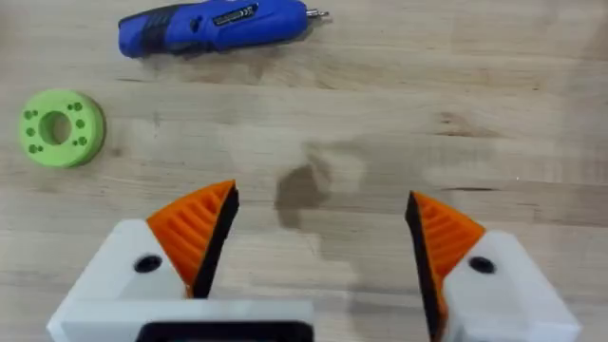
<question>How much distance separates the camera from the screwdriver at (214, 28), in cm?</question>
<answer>36.0 cm.</answer>
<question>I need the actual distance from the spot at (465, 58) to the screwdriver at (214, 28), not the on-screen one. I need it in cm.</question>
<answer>27.6 cm.</answer>
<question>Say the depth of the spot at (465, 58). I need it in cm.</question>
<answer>38.9 cm.</answer>
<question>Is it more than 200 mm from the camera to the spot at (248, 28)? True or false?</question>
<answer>True.</answer>
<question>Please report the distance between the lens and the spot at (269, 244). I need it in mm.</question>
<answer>395 mm.</answer>
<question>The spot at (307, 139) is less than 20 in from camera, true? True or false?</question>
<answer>True.</answer>
